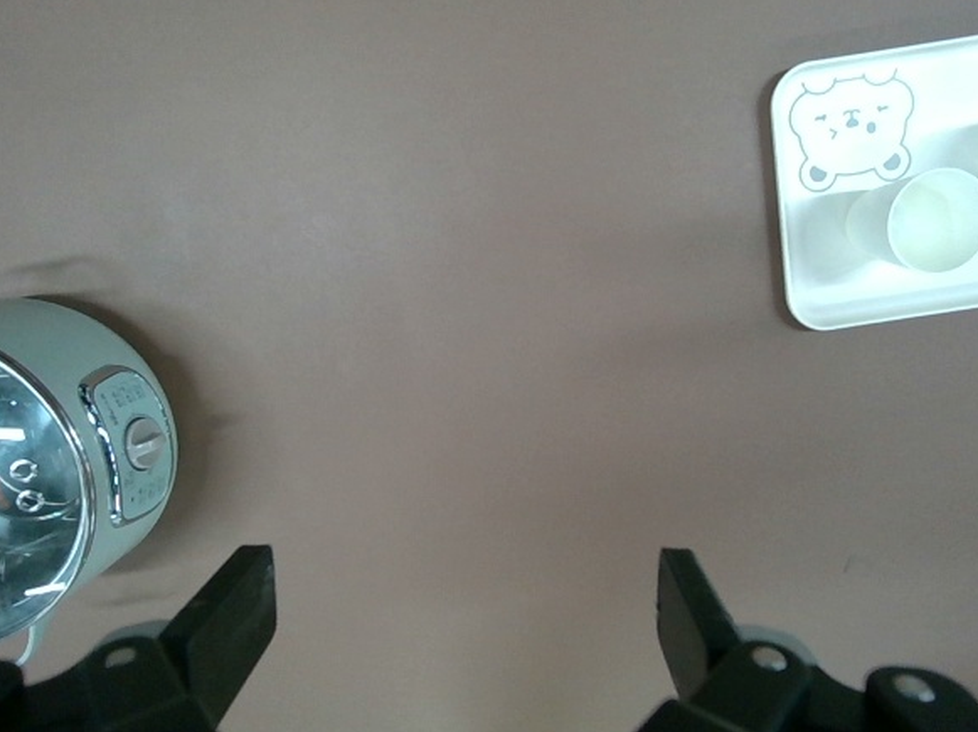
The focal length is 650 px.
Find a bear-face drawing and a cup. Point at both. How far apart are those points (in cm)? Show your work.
Bear-face drawing: pixel (847, 127), depth ~ 53.7 cm
Cup: pixel (926, 221), depth ~ 47.1 cm
Difference in the image plane ~ 9.3 cm
Depth difference = 53.7 - 47.1 = 6.6 cm
Total distance = sqrt(difference in the image plane**2 + depth difference**2) = sqrt(9.3**2 + 6.6**2) = 11.4 cm
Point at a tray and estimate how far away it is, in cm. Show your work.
Pixel: (926, 106)
Edges: (903, 48), (925, 313)
Apparent size = sqrt((925 - 903)**2 + (313 - 48)**2) = 266 px
Actual size ~ 22.1 cm
Distance from the camera = focal length * actual size / apparent size = 650 * 22.1 / 266 = 54.0 cm
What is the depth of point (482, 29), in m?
0.53
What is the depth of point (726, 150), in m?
0.54
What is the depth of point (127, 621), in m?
0.62
